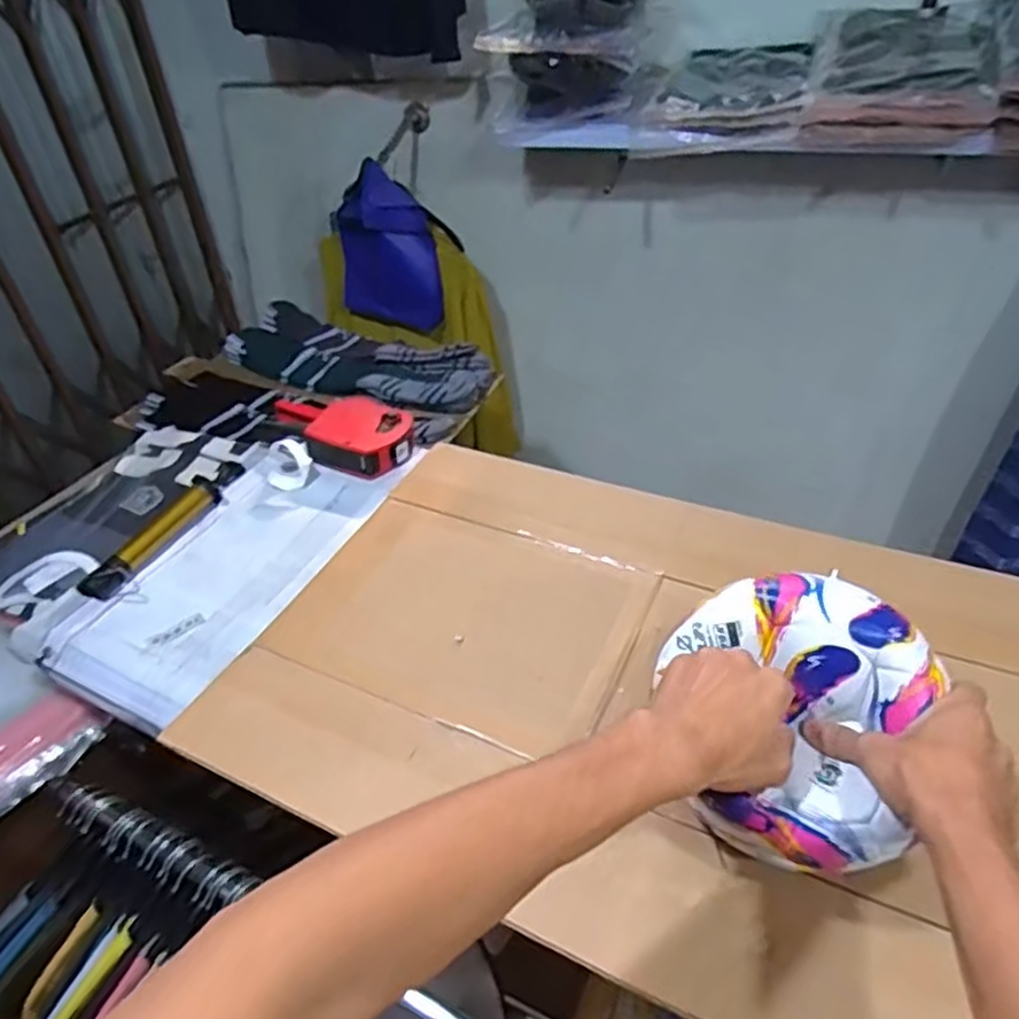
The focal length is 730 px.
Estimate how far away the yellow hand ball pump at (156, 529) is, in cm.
88.9
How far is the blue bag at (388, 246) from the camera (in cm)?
165.2
